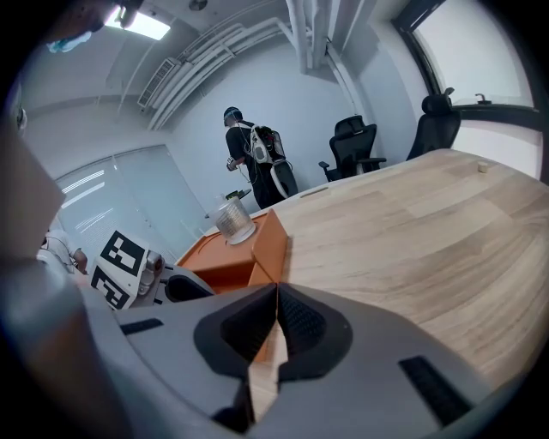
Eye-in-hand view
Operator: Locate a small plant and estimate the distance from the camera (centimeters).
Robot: I can't see the small plant here.
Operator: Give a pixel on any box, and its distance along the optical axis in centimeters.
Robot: (x=244, y=248), 21 cm
